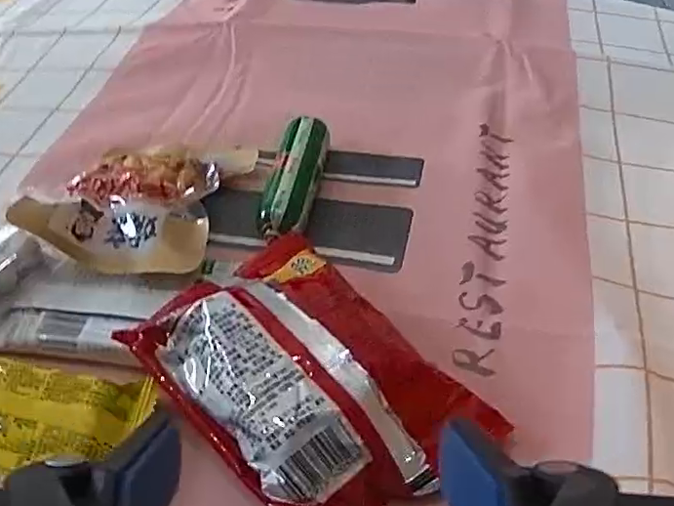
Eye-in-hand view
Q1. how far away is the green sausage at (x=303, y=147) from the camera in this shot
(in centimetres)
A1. 34.5 cm

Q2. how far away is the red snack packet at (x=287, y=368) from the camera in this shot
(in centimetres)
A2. 24.0 cm

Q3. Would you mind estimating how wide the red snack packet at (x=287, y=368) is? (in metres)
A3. 0.100 m

